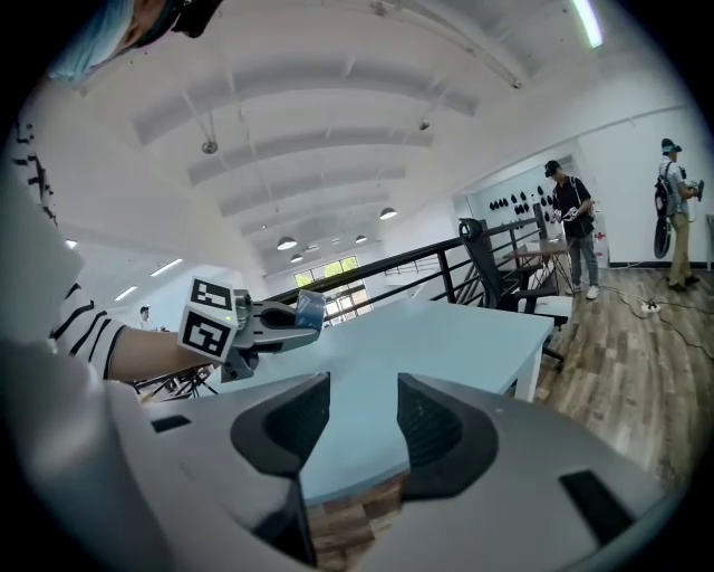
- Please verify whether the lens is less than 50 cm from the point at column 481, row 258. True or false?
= false
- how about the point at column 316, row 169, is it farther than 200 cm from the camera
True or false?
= true
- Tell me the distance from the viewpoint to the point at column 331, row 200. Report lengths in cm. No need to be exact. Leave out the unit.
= 503
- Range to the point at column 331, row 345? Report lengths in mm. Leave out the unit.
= 697
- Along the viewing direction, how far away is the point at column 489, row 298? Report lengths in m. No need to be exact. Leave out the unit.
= 1.03
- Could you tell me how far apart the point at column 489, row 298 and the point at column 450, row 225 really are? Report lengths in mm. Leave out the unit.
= 4666
